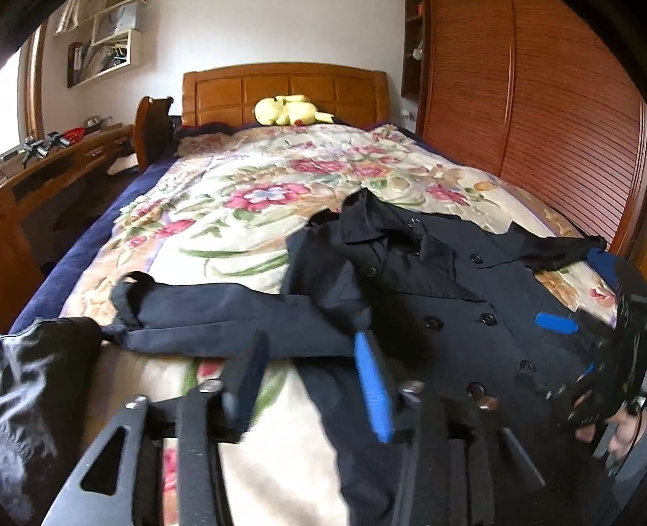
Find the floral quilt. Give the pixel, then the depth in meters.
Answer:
(244, 189), 0.617 meters

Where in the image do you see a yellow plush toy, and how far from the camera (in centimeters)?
(290,110), 129.5 centimeters

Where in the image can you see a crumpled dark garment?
[30,383]

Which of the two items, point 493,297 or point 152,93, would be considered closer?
point 493,297

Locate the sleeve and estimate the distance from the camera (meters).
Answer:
(219, 311), 0.227 meters

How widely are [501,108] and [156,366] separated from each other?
142.4 cm

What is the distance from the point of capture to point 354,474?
0.14 metres

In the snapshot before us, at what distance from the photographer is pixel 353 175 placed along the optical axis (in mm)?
745

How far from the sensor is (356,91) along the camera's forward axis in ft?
4.92

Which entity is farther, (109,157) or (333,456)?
(109,157)

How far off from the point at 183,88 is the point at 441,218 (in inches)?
66.00

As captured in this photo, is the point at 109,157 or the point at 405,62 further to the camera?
the point at 405,62

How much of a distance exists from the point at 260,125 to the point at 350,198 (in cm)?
109.0

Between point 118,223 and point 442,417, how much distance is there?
65.8cm

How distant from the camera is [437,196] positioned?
0.63m

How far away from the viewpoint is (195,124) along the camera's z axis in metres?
1.32

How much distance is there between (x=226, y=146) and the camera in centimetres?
109.2

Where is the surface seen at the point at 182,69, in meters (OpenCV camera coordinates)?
(-0.894, -1.287, 1.165)

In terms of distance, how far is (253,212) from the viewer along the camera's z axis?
50.7cm

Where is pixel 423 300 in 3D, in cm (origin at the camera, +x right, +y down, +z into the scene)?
(12.4, 4.5, 30.2)

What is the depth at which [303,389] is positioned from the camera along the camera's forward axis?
211 mm
